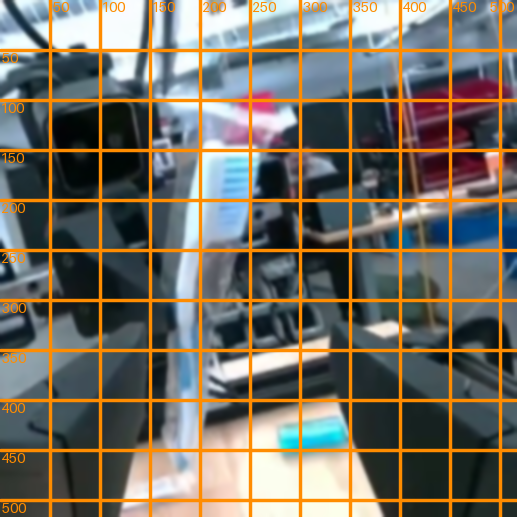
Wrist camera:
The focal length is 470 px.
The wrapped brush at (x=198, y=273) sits 14.5 centimetres from the camera.
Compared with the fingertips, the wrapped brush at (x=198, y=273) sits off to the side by 0.9 centimetres to the left.
